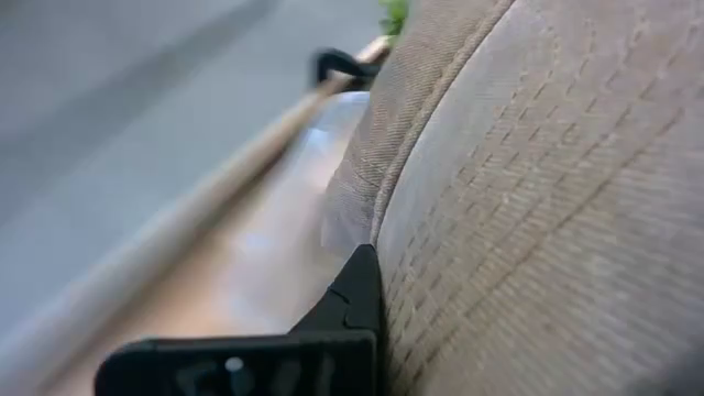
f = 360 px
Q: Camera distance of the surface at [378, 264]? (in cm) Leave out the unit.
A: 9.1
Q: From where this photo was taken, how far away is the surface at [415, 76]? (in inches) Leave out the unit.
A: 4.0
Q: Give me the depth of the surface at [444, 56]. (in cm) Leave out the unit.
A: 9.6
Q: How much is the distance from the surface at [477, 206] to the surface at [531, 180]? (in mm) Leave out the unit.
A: 11
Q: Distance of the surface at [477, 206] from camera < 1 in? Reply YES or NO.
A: NO
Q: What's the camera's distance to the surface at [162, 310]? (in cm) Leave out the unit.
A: 34.2
